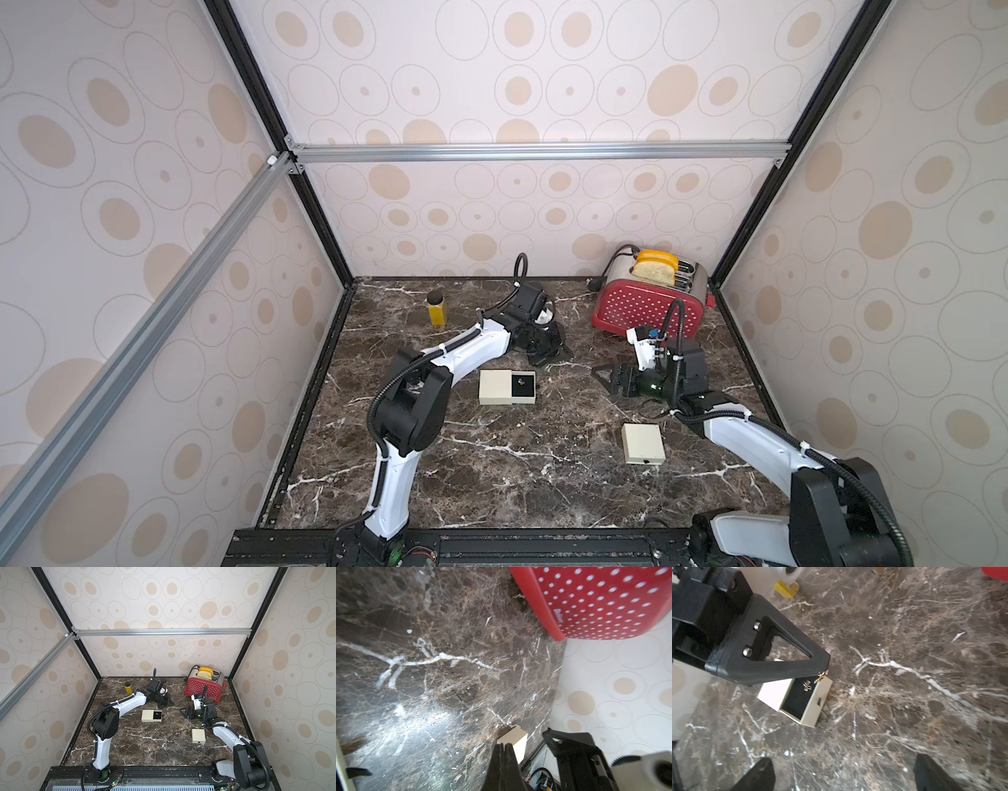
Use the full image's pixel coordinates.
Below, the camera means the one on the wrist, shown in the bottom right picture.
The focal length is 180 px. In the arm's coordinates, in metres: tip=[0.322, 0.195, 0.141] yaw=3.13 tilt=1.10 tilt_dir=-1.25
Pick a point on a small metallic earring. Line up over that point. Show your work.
Small metallic earring: pixel (806, 685)
Where the gripper would land: (912, 772)
Error right in the picture: about -0.147 m
Error up in the picture: about 0.117 m
Picture right, in the arm's axes = (cos(yaw), sin(yaw)) = (cos(3.13), sin(3.13)) = (-1.000, 0.012)
Picture up, in the arm's axes = (-sin(yaw), cos(yaw)) = (-0.012, -1.000)
Move = error right * picture right + error up * picture up = -0.147 * (-1.000, 0.012) + 0.117 * (-0.012, -1.000) = (0.146, -0.119) m
Target = tip + move = (0.322, 0.195) + (0.146, -0.119) = (0.468, 0.076) m
Length of the move = sqrt(0.146^2 + (-0.119)^2) = 0.188 m
Already lined up (within 0.02 m)? 0.188 >= 0.02, so no
